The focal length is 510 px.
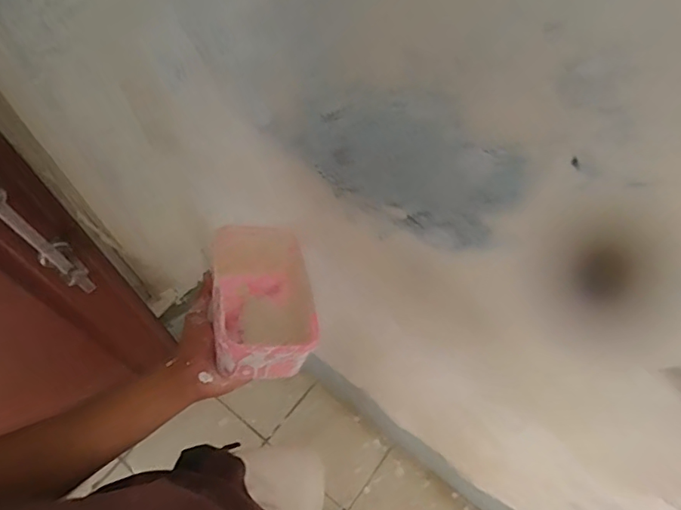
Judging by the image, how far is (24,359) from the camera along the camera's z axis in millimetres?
858

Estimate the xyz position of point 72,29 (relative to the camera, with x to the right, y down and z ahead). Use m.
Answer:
(-0.379, -0.321, 0.719)

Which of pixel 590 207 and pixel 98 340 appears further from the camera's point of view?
pixel 98 340

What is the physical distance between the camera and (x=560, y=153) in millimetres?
363

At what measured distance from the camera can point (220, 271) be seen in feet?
2.191

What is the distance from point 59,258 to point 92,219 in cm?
20.8

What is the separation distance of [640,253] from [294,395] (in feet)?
4.269

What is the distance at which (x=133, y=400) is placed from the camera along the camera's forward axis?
504 millimetres

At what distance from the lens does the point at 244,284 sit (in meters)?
0.661

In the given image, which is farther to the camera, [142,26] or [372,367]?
[372,367]

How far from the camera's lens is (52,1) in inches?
26.73

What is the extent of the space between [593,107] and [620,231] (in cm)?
9.8

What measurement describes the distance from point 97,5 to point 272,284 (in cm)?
45.9

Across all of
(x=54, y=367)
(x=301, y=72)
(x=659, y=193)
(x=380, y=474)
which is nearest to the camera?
(x=659, y=193)

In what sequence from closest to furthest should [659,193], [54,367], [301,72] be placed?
[659,193]
[301,72]
[54,367]

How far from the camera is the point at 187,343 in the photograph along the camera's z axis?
567mm

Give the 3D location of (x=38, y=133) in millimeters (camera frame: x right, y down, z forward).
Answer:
(-485, -196, 816)

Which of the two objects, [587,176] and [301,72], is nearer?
[587,176]

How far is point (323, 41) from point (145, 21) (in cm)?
39.0

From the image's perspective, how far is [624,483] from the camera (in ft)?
2.084

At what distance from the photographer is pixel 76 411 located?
1.585 feet

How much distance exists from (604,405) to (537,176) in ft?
1.094

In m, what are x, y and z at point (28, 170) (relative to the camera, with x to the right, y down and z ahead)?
(-0.406, -0.111, 0.660)
